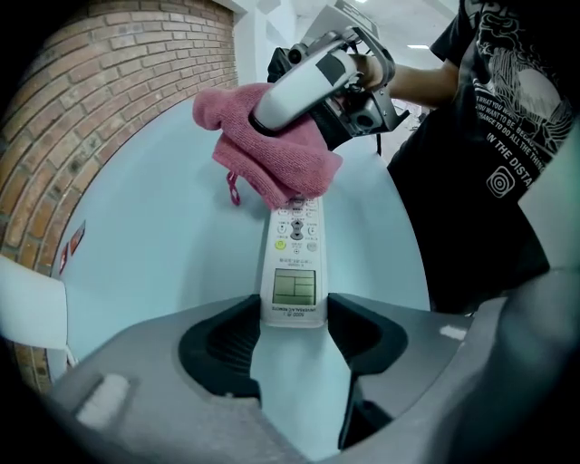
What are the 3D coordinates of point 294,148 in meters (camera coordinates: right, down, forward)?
(0.001, -0.051, 0.080)

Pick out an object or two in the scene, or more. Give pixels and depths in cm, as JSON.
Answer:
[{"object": "pink cloth", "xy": [271, 159], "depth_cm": 8.1}, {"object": "white remote control", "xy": [294, 264], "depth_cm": 9.9}]

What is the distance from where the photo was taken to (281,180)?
0.301 feet

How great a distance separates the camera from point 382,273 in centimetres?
12.0

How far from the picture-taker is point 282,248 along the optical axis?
0.337 ft

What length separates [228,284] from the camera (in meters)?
0.106

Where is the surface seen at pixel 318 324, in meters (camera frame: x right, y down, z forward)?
(0.018, 0.067, 0.082)

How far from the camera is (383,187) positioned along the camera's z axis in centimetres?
17.8

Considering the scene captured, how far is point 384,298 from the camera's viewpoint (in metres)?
0.108

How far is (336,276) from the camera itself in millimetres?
117

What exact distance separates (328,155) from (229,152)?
0.219 feet

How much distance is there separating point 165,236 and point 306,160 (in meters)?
0.164

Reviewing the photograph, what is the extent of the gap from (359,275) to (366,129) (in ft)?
0.515

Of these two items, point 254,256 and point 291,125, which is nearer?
point 291,125

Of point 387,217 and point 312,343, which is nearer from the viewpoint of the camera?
point 312,343

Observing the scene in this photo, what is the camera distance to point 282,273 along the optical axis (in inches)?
3.78

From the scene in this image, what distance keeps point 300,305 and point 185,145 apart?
0.331 meters
